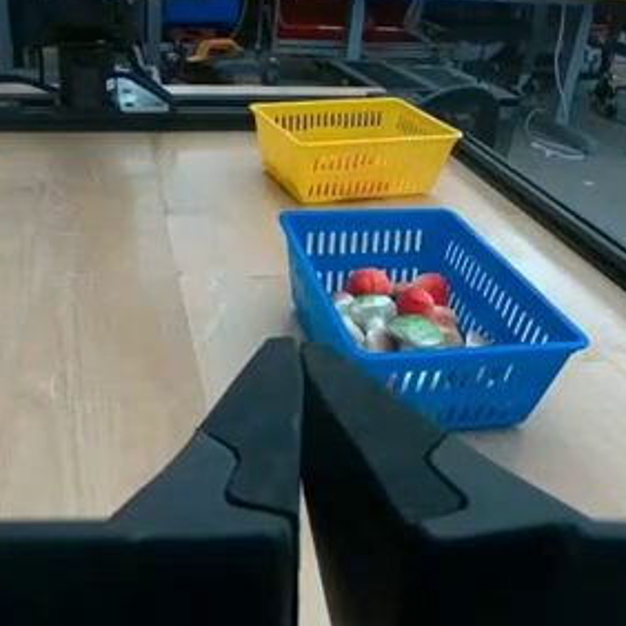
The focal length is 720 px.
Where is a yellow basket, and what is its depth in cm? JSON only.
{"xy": [362, 147], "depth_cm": 57.0}
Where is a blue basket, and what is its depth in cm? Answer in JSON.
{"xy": [476, 387], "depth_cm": 32.5}
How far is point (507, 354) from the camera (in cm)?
31.3
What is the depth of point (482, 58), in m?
3.92
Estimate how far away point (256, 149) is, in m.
0.71
